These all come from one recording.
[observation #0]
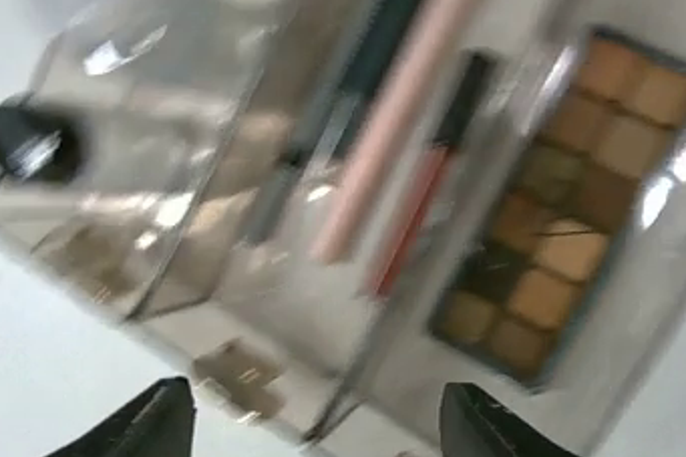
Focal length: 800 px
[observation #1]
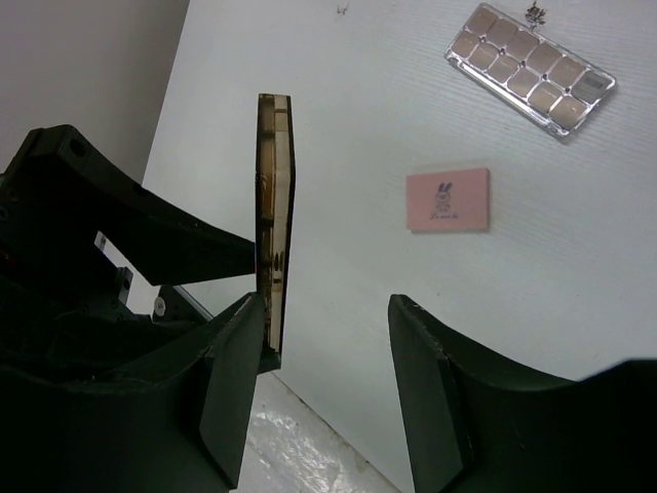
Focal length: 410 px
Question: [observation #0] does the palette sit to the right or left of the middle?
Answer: right

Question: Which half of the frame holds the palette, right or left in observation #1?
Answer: right

